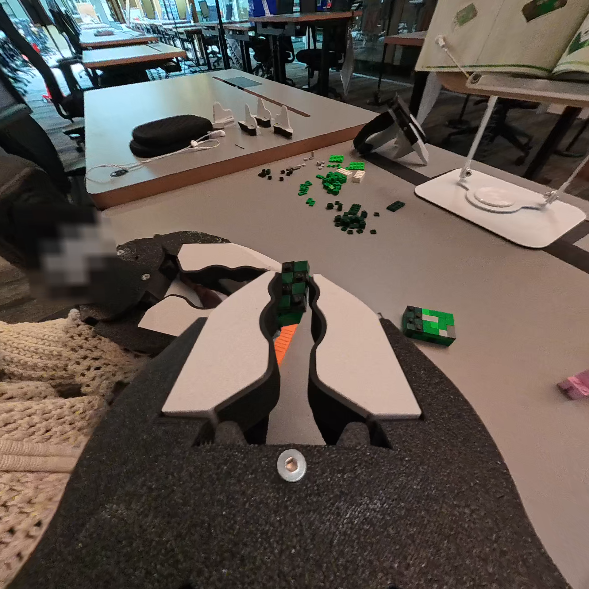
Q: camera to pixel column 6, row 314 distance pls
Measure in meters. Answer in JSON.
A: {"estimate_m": 1.20}
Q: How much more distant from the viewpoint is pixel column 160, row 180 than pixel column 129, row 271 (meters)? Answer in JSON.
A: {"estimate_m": 0.32}
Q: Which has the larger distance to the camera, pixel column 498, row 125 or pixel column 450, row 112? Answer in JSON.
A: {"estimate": "pixel column 450, row 112"}
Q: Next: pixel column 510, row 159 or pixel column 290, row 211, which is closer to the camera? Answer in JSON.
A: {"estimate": "pixel column 290, row 211"}
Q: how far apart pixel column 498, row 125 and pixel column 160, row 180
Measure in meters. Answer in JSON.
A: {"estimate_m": 2.54}
